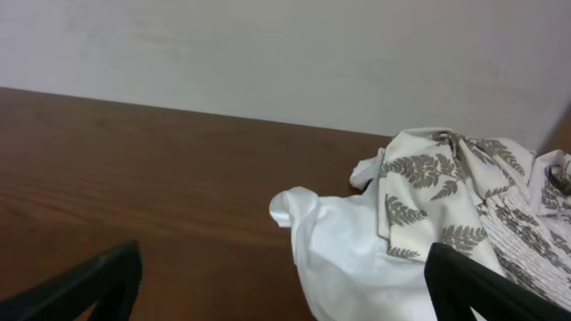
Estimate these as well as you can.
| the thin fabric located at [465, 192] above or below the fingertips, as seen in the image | Above. |
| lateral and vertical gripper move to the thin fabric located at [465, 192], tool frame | 17.1 centimetres to the right and 7.0 centimetres down. |
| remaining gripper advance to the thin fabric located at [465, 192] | 16.4 centimetres. |
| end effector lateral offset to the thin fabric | 17.1 centimetres to the right. |
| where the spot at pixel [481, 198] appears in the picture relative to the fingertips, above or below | Above. |
